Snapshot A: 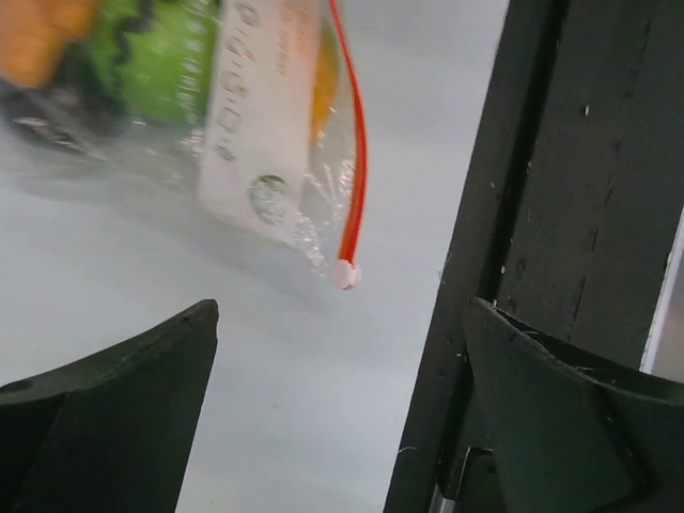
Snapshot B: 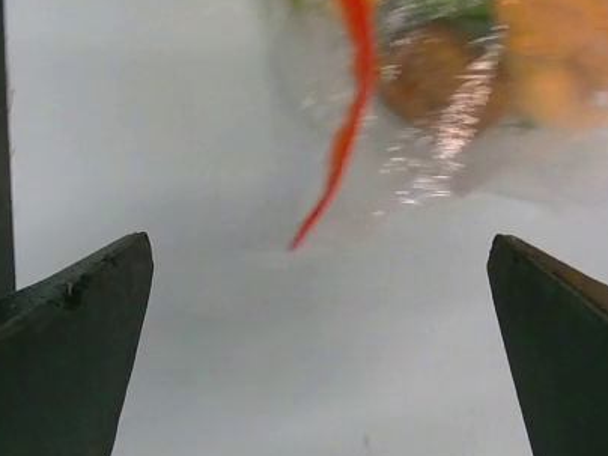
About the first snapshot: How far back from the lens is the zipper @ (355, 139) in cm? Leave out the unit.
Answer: 30.0
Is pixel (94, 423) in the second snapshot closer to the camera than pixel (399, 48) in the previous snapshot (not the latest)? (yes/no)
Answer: yes
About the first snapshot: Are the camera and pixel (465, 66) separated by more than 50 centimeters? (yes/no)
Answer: no
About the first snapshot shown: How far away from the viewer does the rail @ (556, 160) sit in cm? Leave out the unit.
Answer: 30.2
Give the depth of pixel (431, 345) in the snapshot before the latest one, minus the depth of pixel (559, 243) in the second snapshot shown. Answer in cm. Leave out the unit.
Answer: -5.6
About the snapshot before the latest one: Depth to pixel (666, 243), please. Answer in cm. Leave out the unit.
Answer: 30.3
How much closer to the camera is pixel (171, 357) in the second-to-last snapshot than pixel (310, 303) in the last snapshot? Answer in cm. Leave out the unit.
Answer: 20.3
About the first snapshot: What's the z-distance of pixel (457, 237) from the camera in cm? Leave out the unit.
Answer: 30.6
